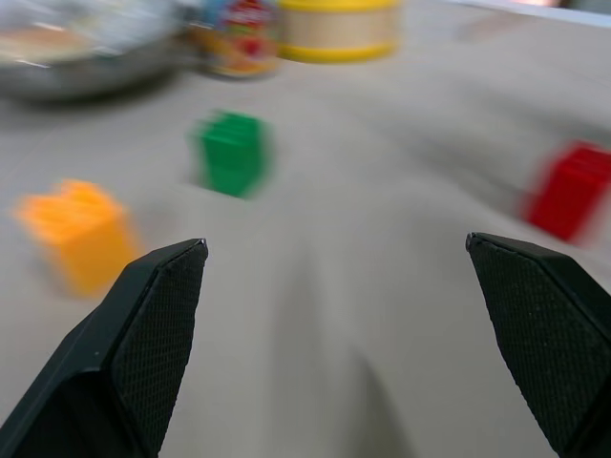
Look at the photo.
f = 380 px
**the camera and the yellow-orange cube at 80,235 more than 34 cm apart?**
no

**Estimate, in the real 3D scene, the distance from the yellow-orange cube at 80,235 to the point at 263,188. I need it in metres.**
approximately 0.105 m

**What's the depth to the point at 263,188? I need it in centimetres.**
approximately 23.0 cm

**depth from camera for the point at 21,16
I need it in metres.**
approximately 0.322 m

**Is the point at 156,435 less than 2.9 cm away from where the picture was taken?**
no

